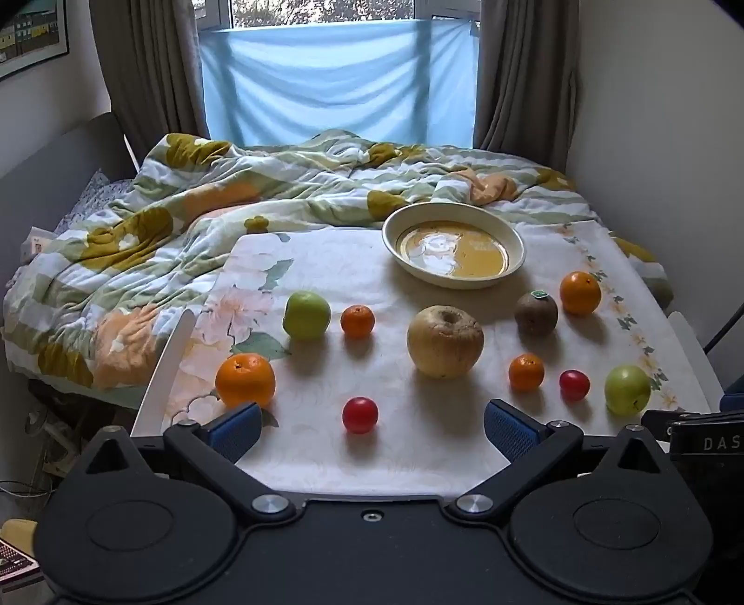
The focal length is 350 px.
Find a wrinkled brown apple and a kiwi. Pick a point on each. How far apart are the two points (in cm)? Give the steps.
Wrinkled brown apple: pixel (445, 339), depth ~ 28.9 cm
Kiwi: pixel (535, 313), depth ~ 34.2 cm
Difference in the image plane ~ 11.5 cm
Depth difference = 34.2 - 28.9 = 5.3 cm
Distance = sqrt(difference in the image plane**2 + depth difference**2) = sqrt(11.5**2 + 5.3**2) = 12.7 cm
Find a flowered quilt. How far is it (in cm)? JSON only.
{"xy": [91, 313], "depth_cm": 65.1}
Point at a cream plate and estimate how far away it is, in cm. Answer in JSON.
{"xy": [412, 215], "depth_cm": 50.0}
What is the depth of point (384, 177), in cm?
107.6
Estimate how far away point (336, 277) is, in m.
0.435
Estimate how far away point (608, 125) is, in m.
0.903
